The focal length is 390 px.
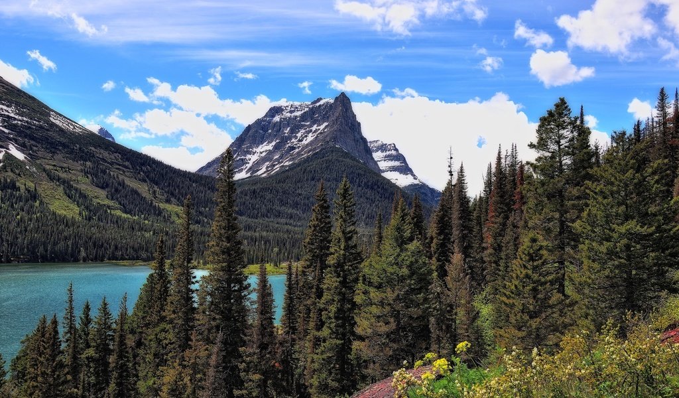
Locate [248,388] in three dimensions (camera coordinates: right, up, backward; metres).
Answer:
(-7.26, -15.19, -31.38)

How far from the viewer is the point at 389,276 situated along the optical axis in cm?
3241

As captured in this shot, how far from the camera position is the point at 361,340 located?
35.6m

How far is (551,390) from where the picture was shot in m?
5.27

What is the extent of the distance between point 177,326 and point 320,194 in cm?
1979

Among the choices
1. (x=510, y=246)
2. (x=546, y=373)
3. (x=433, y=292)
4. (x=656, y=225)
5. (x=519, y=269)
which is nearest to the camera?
(x=546, y=373)

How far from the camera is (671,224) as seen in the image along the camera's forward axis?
23594 millimetres

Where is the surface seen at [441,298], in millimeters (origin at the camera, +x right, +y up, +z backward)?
(10779, -10498, -41406)

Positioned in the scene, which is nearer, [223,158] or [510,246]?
[223,158]

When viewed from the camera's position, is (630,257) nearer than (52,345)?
Yes

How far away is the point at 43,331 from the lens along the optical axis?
44594mm

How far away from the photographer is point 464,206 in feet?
186

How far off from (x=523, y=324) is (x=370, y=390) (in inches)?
724

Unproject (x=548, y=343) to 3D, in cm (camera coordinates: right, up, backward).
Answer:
(1383, -953, -2584)

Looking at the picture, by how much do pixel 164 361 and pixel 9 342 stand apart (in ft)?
135

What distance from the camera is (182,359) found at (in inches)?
1431

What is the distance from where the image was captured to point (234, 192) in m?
33.5

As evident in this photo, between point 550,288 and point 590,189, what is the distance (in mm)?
7558

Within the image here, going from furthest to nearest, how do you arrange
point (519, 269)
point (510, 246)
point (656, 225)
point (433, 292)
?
1. point (510, 246)
2. point (433, 292)
3. point (519, 269)
4. point (656, 225)

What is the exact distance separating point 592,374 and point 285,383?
1776 inches

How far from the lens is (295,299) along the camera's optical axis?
50719 mm

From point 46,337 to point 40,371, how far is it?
3.49m

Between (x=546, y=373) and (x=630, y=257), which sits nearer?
(x=546, y=373)
